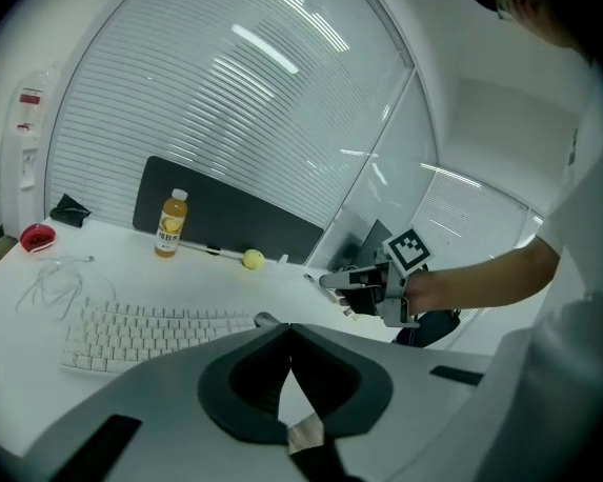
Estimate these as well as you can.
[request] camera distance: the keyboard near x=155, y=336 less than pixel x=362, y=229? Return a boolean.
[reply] true
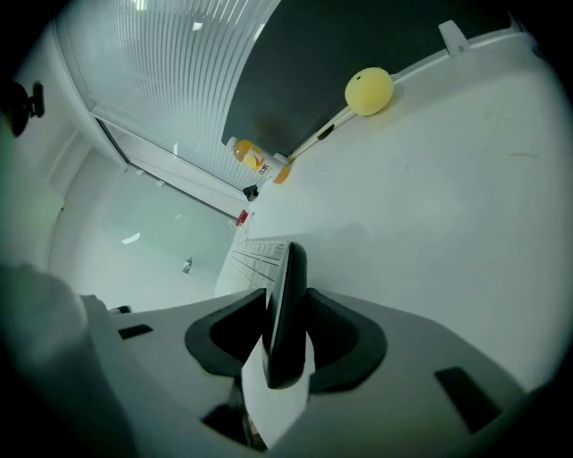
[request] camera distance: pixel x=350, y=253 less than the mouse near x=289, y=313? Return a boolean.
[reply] false
